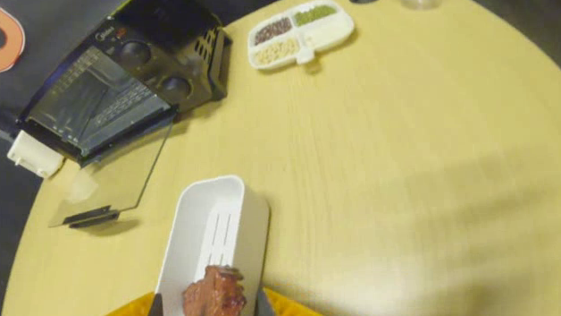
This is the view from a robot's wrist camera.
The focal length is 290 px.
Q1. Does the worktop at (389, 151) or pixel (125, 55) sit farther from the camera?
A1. Pixel (125, 55).

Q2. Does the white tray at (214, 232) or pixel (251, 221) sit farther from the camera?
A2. The white tray at (214, 232).

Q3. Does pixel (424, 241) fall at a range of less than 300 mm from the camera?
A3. Yes.

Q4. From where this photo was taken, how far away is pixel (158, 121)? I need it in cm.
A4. About 39.5 cm.

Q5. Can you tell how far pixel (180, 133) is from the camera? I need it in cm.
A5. About 40.7 cm.

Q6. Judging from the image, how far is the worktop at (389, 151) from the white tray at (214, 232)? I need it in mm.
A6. About 176 mm.

